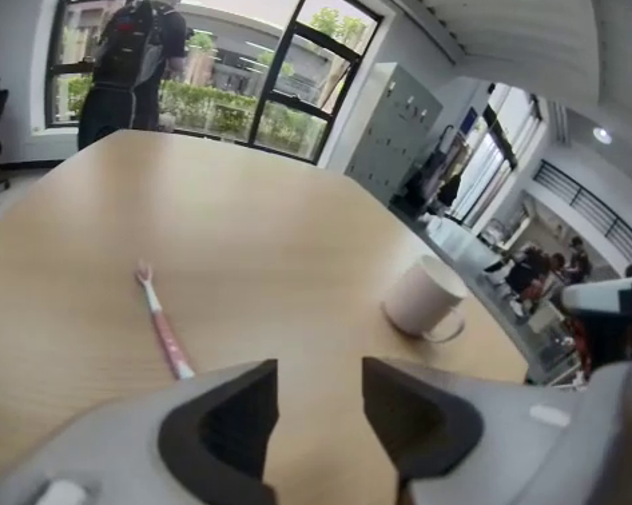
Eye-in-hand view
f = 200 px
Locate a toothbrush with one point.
(161, 323)

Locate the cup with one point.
(424, 297)

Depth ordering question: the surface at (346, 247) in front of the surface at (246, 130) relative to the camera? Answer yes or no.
Yes.

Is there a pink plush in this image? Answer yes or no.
No.

